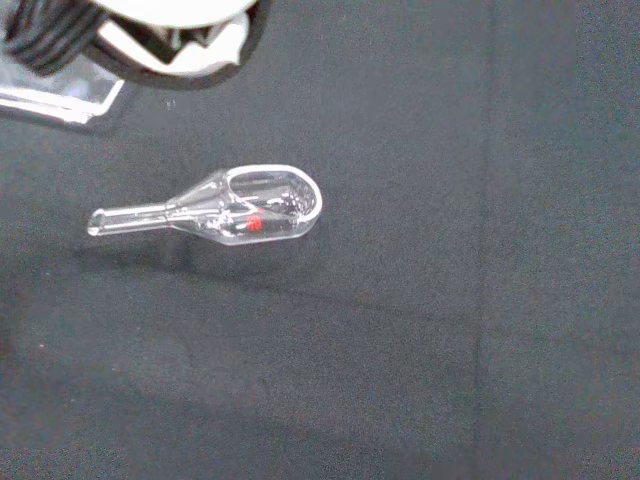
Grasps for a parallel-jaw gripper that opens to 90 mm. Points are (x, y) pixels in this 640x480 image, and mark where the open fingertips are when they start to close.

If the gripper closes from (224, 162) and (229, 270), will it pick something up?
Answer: Yes

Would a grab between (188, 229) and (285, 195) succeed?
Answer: No

